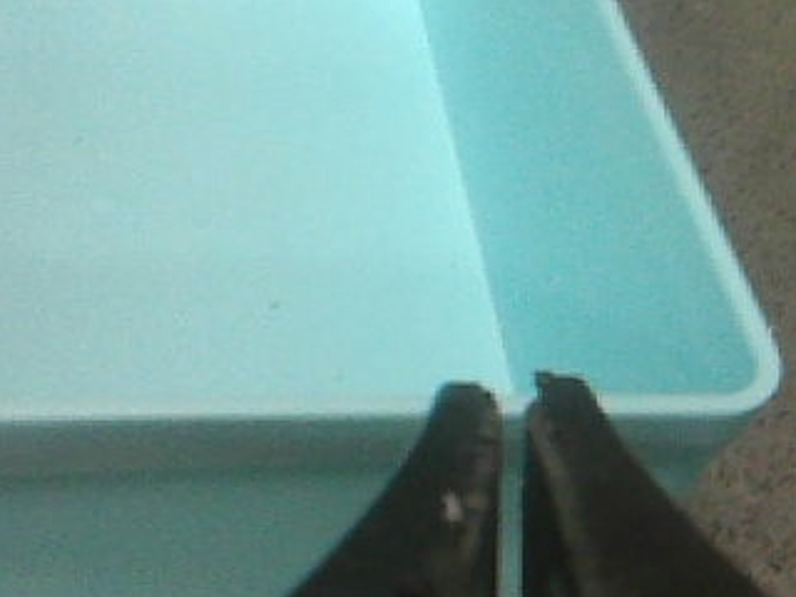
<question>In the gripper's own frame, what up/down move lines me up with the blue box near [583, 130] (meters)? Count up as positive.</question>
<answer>-0.025</answer>
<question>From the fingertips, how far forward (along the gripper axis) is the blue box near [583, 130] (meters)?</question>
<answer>0.196</answer>
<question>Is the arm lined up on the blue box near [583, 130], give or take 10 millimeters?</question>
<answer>no</answer>
